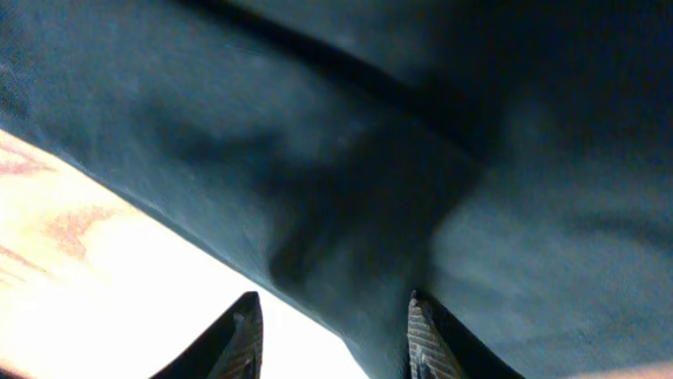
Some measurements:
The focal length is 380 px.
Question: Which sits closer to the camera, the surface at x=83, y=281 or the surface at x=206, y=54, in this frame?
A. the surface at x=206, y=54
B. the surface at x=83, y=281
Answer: A

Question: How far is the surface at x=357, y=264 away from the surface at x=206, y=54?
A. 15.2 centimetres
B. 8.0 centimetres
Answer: B

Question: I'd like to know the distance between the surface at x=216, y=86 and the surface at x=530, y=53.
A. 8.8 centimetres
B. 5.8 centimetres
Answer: A

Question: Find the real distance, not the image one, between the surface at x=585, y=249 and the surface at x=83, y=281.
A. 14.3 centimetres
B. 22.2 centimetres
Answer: B

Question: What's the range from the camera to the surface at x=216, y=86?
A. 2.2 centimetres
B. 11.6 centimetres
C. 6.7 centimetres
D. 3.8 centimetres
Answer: B

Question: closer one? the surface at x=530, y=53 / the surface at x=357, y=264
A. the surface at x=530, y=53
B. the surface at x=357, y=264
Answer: A

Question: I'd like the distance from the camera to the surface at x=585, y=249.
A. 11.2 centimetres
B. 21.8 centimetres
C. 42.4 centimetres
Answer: A

